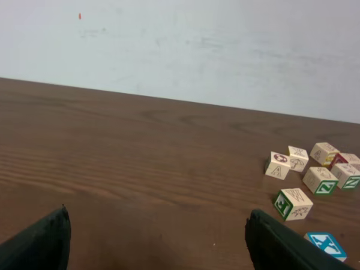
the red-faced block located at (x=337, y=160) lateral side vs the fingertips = right
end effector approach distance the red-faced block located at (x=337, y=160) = 11 inches
